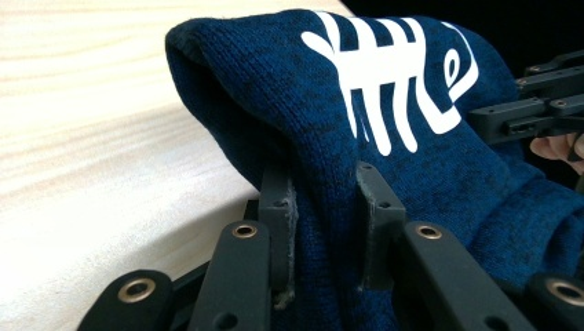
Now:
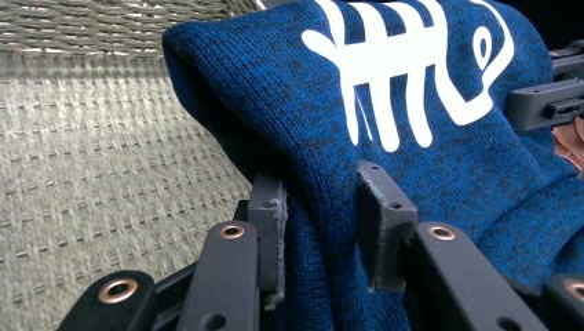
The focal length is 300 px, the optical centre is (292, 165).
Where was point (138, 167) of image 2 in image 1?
out of view
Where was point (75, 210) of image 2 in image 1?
out of view
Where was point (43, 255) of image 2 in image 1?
out of view
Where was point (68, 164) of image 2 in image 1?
out of view
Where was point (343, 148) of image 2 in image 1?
moved
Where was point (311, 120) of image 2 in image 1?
moved
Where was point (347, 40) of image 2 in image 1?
moved
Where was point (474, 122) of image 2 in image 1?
moved
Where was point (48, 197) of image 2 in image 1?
out of view
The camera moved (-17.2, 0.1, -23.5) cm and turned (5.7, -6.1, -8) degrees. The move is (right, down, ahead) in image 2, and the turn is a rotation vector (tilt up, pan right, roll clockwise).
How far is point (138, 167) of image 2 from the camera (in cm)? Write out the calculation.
Match in image 1: out of view, so can't triangulate
Estimated depth ≈ 26.3 cm
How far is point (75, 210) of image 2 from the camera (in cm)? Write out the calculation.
Match in image 1: out of view, so can't triangulate
Estimated depth ≈ 22.4 cm
